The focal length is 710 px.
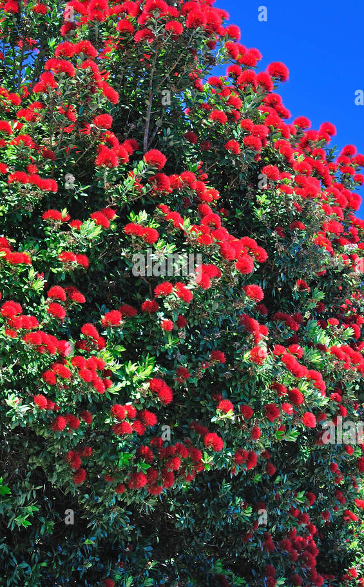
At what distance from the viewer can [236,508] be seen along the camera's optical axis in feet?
25.4

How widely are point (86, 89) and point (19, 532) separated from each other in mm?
4519

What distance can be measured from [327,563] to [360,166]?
556cm

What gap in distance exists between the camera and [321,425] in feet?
28.1

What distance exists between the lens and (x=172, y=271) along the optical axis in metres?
6.33

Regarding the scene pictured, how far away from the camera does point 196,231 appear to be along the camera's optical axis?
6.50m

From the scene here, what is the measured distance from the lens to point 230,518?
7.78 meters

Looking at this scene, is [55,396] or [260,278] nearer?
[55,396]

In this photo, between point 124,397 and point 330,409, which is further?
point 330,409

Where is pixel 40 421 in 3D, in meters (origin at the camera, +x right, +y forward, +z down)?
(-1.18, 5.87, 1.07)

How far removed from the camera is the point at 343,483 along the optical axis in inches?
368

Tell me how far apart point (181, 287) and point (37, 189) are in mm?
1694

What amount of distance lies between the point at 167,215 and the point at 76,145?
1.18 meters

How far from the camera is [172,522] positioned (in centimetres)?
802

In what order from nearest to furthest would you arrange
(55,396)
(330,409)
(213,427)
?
(55,396) < (213,427) < (330,409)

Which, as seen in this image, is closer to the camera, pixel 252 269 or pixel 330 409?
pixel 252 269

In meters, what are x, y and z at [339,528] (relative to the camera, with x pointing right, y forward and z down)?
(2.14, 9.65, 3.20)

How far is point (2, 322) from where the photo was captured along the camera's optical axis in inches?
233

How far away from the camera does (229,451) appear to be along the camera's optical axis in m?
6.79

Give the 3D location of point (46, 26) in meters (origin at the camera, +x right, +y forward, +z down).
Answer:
(-1.58, 8.24, -3.13)

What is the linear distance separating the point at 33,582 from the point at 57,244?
132 inches

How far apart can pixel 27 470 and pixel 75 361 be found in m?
1.62

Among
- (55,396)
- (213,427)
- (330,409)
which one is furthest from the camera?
(330,409)
